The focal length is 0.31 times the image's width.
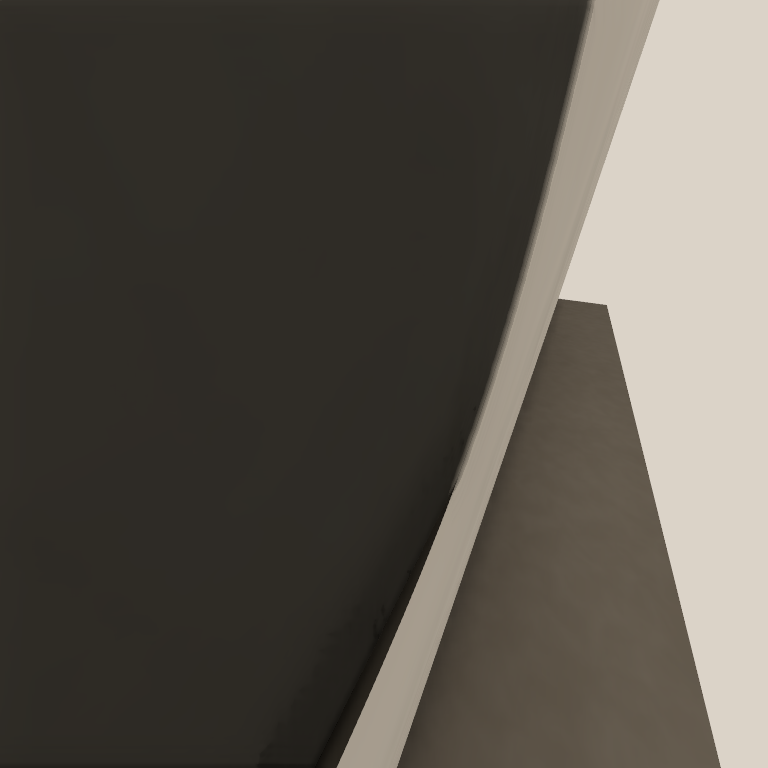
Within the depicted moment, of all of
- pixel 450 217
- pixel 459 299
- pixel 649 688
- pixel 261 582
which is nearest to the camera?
pixel 261 582

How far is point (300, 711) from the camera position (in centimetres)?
22.7

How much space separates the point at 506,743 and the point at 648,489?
1.978 feet

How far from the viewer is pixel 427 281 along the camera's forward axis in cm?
19.5

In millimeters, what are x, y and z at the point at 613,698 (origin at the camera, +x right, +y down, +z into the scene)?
(305, 419, 366)

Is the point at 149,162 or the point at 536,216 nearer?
the point at 149,162

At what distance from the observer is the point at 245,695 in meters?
0.15

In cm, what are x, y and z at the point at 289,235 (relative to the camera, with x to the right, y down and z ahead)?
(-3.2, -5.0, 9.2)

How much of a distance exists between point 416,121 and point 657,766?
2.214 ft

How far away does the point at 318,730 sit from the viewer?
0.941 ft

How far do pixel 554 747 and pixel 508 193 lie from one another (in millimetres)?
657

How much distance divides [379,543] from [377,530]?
0.03 metres

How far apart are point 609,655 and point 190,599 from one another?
594mm

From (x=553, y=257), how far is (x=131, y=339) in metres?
0.09

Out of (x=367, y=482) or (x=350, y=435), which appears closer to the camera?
(x=350, y=435)

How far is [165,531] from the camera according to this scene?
85 millimetres

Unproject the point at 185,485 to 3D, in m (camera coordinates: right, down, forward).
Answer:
(-0.062, 0.032, 0.086)

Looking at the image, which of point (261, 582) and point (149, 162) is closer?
point (149, 162)

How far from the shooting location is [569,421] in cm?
86.5

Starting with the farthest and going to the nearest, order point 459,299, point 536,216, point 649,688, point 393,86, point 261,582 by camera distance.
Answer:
point 536,216, point 649,688, point 459,299, point 261,582, point 393,86

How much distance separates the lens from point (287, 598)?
15.8 centimetres

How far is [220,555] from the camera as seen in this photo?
10.7cm

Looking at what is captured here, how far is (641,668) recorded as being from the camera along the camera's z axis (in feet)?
1.28
